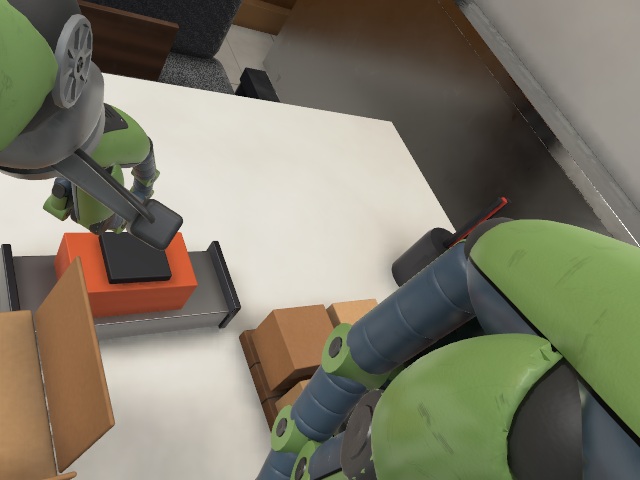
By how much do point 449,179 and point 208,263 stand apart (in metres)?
1.211

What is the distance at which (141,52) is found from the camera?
3.964 ft

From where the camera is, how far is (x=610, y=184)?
146.9cm

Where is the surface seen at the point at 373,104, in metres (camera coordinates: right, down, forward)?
(0.201, -0.509, 2.088)

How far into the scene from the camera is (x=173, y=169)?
90.6 centimetres

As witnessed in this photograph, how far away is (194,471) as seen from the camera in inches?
25.14

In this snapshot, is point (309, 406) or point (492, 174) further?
point (492, 174)

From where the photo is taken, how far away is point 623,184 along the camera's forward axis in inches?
58.54

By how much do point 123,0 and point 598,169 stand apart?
4.104 feet

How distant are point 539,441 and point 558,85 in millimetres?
1756

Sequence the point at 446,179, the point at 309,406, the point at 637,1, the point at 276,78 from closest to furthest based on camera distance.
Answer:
the point at 309,406 → the point at 637,1 → the point at 446,179 → the point at 276,78

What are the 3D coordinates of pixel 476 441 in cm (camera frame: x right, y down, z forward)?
(2.2, 2.9, 8.0)

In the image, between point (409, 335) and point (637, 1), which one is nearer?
point (409, 335)

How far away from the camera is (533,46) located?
1685 mm

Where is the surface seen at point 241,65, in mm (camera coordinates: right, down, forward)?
(-364, -809, 2578)

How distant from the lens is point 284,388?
0.739 m

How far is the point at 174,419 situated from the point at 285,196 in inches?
18.44

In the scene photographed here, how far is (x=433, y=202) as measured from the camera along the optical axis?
1.266 meters

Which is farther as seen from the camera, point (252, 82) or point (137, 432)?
point (252, 82)

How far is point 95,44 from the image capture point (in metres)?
1.150

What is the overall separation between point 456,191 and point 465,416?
1772mm

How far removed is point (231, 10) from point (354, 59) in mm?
917

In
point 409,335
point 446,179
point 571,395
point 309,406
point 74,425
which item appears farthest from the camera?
point 446,179
